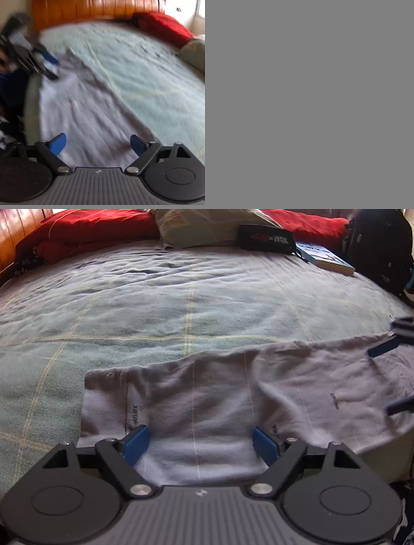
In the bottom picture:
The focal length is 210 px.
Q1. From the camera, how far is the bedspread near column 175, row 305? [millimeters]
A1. 271 mm

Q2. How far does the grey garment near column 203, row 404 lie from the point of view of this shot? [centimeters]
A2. 16.5 cm

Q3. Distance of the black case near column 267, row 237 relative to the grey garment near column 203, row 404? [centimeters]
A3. 62.4 cm

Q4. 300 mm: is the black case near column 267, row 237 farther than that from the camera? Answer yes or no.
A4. Yes

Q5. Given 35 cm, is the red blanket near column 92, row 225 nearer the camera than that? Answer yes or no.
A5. No

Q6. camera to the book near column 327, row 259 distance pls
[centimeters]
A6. 52.6 cm

